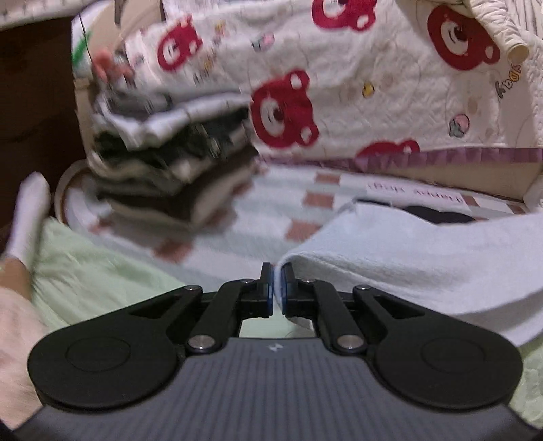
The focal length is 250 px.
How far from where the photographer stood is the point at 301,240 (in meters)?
0.438

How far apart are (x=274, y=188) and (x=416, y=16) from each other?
63.7 cm

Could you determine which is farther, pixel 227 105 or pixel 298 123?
pixel 298 123

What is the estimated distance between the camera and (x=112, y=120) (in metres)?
0.359

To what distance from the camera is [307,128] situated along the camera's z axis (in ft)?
2.340

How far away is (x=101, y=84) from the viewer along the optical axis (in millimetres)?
650

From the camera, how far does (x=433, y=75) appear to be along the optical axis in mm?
515

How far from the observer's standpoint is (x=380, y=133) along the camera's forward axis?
64.6 cm

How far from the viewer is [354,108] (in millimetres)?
642

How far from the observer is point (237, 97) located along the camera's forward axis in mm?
468

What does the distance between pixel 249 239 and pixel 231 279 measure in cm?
9.9

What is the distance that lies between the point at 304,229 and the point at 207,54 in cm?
66.9

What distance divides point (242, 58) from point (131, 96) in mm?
459

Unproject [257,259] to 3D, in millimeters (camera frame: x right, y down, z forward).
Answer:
(-28, 74, 399)

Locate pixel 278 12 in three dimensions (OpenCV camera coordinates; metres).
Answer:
(0.009, -0.602, 0.596)

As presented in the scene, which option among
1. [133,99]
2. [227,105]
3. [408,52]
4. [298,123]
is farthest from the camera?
[298,123]

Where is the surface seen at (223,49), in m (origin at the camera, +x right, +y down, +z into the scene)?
(-0.168, -0.523, 0.688)

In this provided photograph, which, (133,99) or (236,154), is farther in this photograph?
(236,154)

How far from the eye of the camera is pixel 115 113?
1.217 ft

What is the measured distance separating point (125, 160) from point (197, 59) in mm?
559

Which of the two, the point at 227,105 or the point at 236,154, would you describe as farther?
the point at 236,154

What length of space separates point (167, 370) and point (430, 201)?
2.115 feet

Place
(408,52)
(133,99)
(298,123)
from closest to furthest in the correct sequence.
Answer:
(133,99), (408,52), (298,123)
